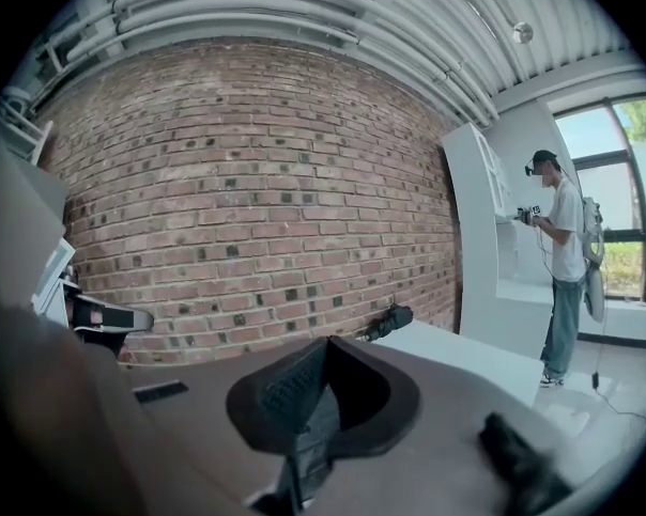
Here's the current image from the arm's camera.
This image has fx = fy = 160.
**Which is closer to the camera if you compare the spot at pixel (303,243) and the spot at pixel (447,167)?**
the spot at pixel (303,243)

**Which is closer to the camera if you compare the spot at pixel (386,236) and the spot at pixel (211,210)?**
the spot at pixel (211,210)

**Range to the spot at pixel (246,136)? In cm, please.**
approx. 50.6 centimeters

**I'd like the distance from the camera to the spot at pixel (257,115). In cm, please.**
approx. 51.4 centimeters

